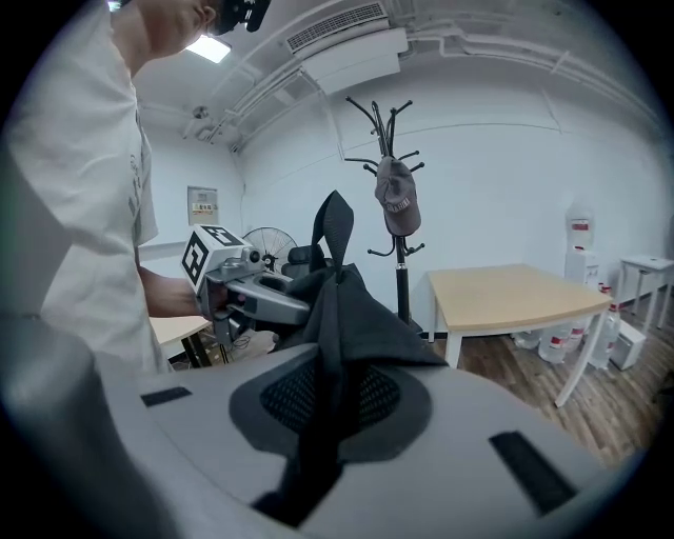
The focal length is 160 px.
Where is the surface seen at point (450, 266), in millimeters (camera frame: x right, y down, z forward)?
(1069, 16, 1329)

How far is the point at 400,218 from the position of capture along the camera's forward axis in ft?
1.717

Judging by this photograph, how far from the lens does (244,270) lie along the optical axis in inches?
7.82

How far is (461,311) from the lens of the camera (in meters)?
0.596

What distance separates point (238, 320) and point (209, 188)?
2632mm

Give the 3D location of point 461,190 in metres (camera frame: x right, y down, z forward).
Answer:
(1.143, -0.693, 1.165)

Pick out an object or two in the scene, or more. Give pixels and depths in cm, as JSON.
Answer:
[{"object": "cap", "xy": [398, 198], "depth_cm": 47.5}]

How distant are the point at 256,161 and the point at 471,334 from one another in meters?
3.059

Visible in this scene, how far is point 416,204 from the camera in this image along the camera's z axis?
510 millimetres

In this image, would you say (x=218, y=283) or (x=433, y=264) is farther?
(x=433, y=264)

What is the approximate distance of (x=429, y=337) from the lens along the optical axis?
1.453 meters

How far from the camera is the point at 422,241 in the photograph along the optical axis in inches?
55.07

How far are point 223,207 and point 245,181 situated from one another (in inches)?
22.92

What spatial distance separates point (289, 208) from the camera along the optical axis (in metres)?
1.944

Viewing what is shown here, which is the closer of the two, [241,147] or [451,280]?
[451,280]

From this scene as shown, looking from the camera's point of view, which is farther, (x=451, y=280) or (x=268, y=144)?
(x=268, y=144)

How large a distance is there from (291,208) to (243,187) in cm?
116.2

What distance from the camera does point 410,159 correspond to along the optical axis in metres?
1.295
